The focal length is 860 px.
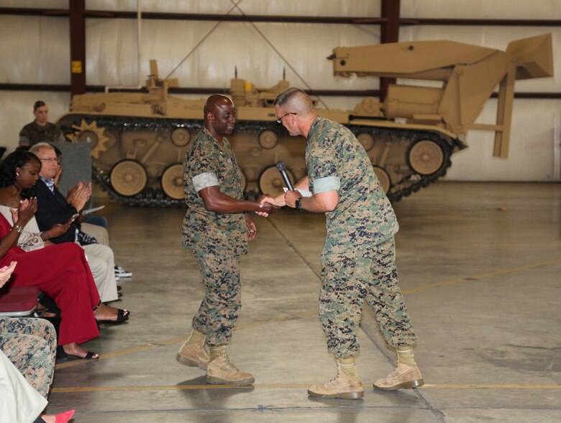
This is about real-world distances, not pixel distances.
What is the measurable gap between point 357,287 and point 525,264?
5515 mm

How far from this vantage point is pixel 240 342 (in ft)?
21.6

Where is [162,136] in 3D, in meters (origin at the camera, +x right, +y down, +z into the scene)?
(-2.25, -1.43, 16.52)

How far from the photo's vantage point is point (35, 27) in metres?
21.2

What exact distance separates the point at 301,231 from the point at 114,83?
991 centimetres

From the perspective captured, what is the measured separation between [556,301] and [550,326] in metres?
1.04

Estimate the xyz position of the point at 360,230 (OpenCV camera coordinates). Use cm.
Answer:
(47, 11, 507)

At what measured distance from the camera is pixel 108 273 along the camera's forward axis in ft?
23.5

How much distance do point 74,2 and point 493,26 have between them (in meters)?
10.5

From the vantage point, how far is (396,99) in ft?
56.3

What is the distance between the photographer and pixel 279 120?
5219 mm

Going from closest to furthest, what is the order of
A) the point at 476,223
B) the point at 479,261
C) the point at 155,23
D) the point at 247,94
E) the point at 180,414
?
the point at 180,414 → the point at 479,261 → the point at 476,223 → the point at 247,94 → the point at 155,23

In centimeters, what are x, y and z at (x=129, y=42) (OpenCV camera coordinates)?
(-373, -415, 2123)

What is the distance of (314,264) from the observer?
10039 mm

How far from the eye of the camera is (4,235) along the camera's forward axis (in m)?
5.40

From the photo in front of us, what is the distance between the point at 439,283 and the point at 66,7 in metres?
15.3

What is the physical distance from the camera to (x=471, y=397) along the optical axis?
5238mm

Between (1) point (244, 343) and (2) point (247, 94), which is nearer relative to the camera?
(1) point (244, 343)

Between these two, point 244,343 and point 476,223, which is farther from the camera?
point 476,223

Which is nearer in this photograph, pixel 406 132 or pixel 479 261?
pixel 479 261

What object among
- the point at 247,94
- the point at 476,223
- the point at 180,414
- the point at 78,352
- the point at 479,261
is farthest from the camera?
the point at 247,94

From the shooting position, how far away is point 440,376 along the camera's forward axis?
225 inches

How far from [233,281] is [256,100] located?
1158 centimetres
